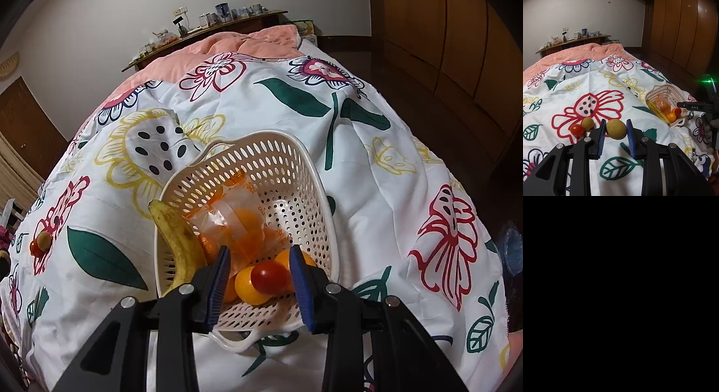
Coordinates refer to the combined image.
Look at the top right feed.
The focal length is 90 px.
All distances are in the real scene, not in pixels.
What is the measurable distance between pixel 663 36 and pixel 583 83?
2140mm

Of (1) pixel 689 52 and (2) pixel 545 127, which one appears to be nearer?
(2) pixel 545 127

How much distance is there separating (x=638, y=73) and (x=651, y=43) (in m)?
2.066

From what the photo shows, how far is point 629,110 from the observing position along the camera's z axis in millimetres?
218

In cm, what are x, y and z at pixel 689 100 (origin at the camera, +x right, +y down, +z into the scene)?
(38.1, 1.2, 41.6)

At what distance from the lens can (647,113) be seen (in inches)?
8.44

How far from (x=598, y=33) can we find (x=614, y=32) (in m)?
0.535

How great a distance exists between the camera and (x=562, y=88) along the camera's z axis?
271 millimetres

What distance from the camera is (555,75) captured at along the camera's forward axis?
388 mm

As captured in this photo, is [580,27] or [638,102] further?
[580,27]

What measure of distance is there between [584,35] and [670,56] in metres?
2.177

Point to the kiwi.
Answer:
(616, 129)

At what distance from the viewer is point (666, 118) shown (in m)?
0.278

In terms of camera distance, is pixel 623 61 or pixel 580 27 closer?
pixel 623 61

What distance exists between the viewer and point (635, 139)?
8.2cm

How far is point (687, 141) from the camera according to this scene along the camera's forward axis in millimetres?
164

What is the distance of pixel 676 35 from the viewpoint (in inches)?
50.96

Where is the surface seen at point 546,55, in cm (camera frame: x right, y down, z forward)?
(-192.7, -113.2, 163.9)
